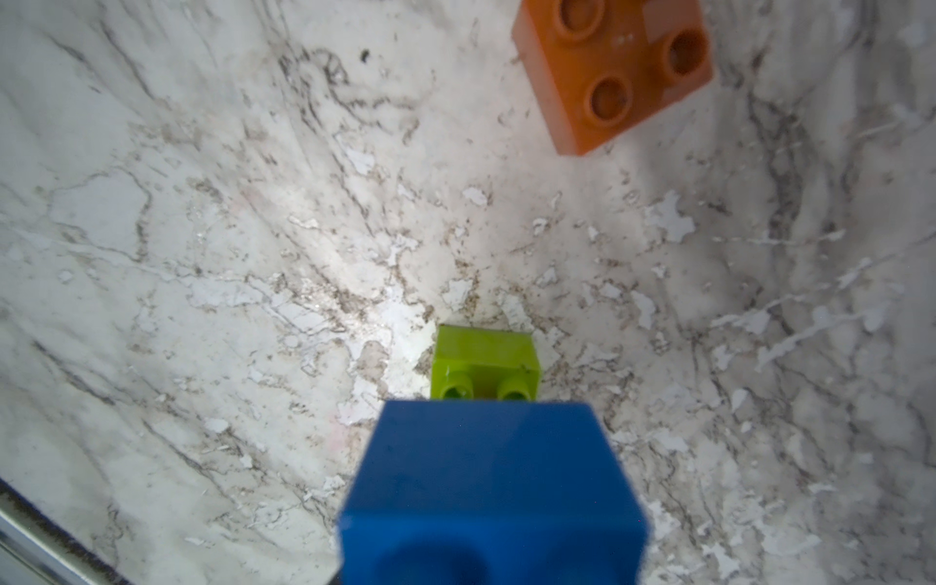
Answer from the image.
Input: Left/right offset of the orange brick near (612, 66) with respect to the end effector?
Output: Right: 29 mm.
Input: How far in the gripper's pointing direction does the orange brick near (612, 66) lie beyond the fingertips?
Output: 19 mm.
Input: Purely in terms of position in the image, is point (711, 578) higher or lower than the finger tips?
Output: Lower.
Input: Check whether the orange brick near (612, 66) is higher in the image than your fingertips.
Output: Yes.
